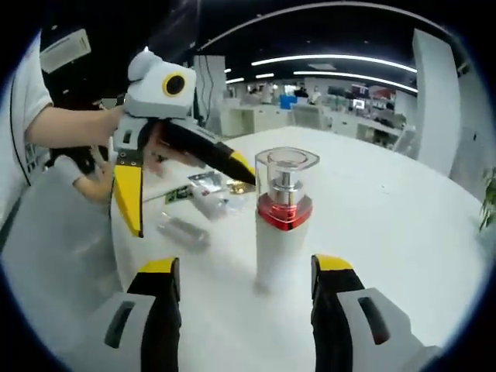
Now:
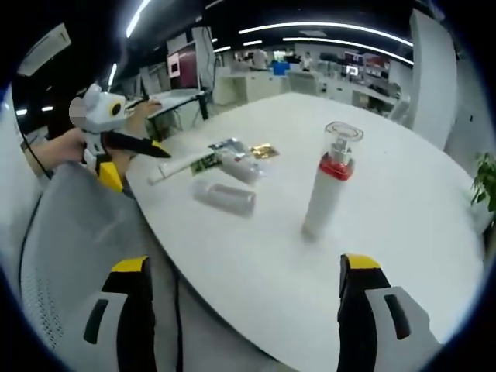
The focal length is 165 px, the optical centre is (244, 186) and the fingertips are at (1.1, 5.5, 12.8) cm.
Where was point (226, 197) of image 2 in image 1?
[181, 233]
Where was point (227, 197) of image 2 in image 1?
[181, 233]
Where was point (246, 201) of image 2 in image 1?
[198, 240]
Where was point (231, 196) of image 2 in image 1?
[185, 233]
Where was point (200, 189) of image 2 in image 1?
[162, 220]
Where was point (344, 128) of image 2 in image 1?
[285, 153]
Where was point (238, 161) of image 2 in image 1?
[205, 195]
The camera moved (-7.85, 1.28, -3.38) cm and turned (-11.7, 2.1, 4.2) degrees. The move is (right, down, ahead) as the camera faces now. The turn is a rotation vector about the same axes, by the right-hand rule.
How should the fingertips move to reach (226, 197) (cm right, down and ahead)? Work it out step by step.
Match in image 1: (181, 233)
Lens distortion: too large to triangulate
Depth ≈ 28.7 cm
Right of the camera = (x - centre x) * depth / focal length = (226 - 244) * 28.7 / 165 = -3.1 cm
Down from the camera = (y - centre y) * depth / focal length = (197 - 186) * 28.7 / 165 = 1.9 cm
Offset = (right, down, depth) - fingertips = (-3.1, 1.9, 28.7) - (1.1, 5.5, 12.8) = (-4.2, -3.6, 15.9) cm
Between the fingers? no
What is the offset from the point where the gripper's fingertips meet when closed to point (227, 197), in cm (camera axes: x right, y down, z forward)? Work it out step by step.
Match in image 1: (181, 233)
Lens distortion: too large to triangulate
Depth ≈ 28.6 cm
Right of the camera ≈ -3.1 cm
Down from the camera ≈ 1.8 cm
Offset = (right, down, depth) - fingertips = (-3.1, 1.8, 28.6) - (1.1, 5.5, 12.8) = (-4.2, -3.7, 15.8) cm
Between the fingers? no
